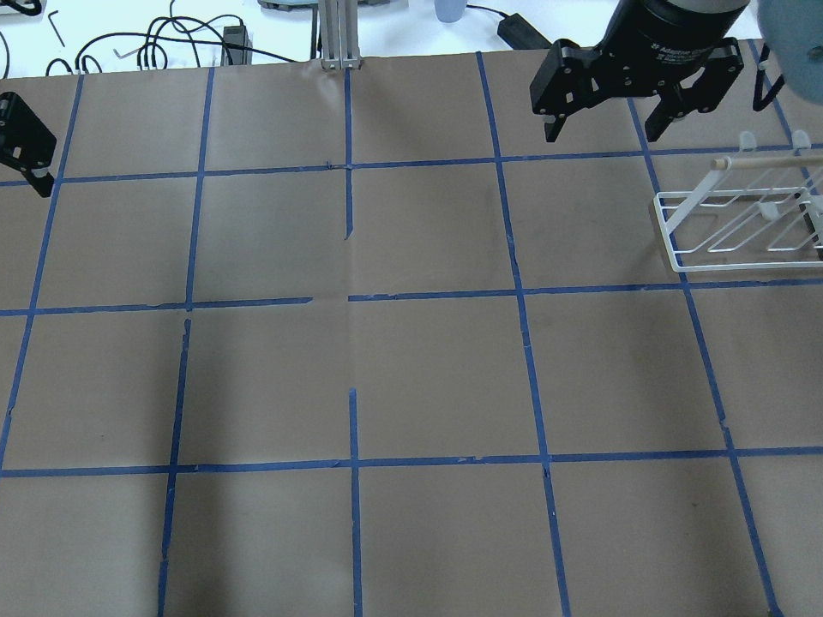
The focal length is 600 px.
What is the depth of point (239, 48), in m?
1.18
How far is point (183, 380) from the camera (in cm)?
84.4
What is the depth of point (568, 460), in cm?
77.2
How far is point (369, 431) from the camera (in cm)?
80.2
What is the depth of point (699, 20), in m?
0.39
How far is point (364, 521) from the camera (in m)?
0.75
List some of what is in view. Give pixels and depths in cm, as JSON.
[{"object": "black power adapter", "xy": [514, 30], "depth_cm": 116.3}]
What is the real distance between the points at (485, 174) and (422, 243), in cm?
16.5
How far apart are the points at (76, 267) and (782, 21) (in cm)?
90.5
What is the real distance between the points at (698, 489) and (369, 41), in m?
0.97
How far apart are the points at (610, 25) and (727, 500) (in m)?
0.61
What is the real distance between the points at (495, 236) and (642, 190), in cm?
24.7
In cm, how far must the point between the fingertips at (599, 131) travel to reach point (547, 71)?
10.5
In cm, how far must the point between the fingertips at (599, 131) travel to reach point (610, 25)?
12.9
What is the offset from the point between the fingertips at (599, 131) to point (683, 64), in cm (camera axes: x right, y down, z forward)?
0.0, -0.7, -13.4
